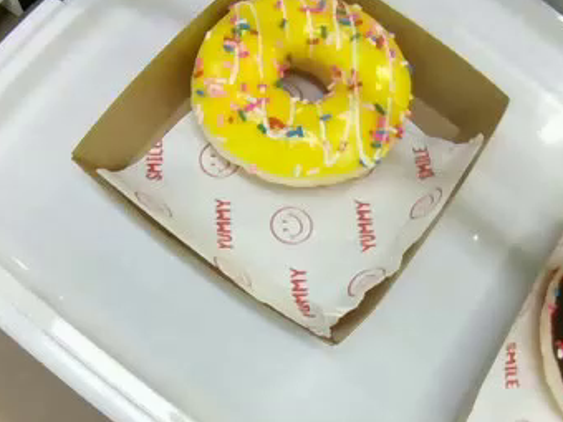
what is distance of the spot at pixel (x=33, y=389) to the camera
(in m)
0.229 m
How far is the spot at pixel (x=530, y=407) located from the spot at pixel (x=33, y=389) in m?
0.216 m
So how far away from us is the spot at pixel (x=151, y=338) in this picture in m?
0.234 m
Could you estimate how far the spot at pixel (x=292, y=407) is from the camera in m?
0.232 m
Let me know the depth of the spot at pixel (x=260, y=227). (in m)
0.251 m
